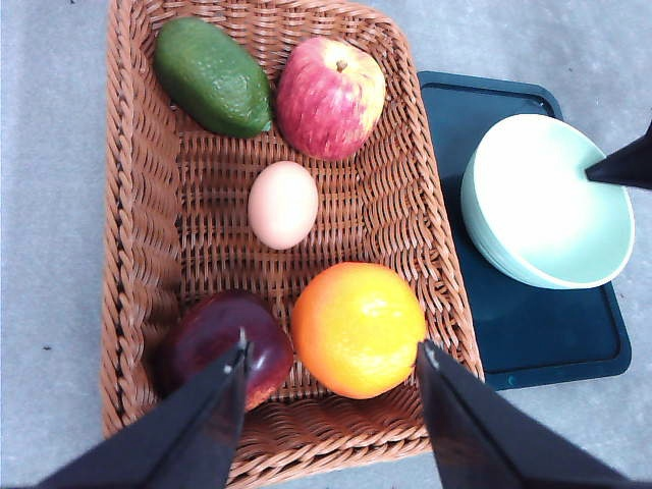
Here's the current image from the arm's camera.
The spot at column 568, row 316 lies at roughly 382mm from the camera.
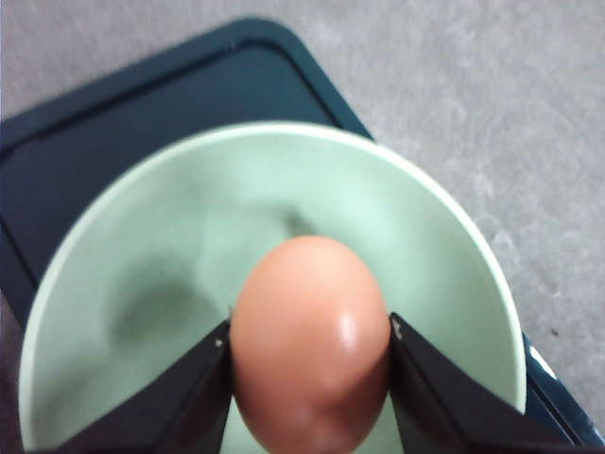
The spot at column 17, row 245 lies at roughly 173mm from the camera.
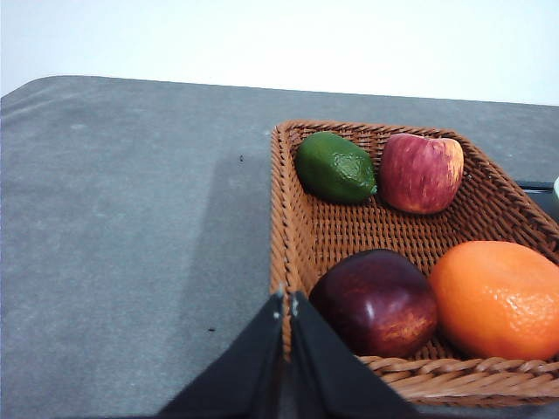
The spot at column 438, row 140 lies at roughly 338mm from the camera.
